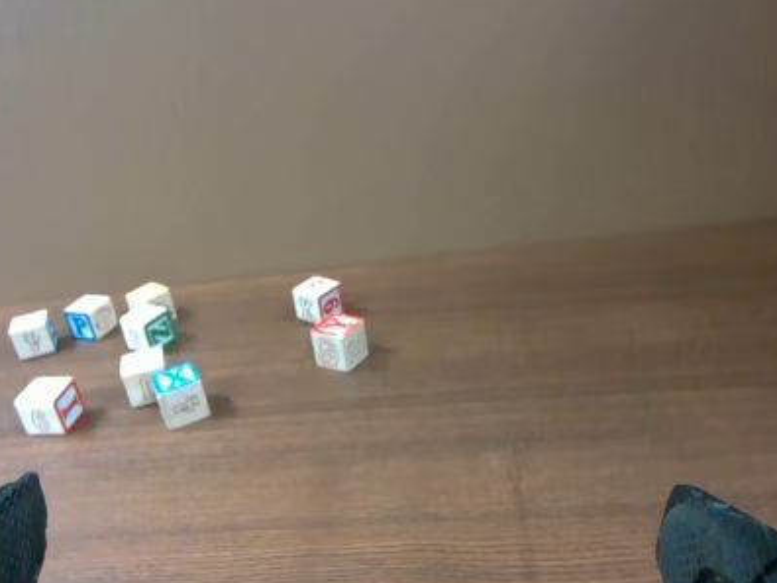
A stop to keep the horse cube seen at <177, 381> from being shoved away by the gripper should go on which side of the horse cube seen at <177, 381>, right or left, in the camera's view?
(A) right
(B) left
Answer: B
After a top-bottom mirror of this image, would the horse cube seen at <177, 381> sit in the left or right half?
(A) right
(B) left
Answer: B
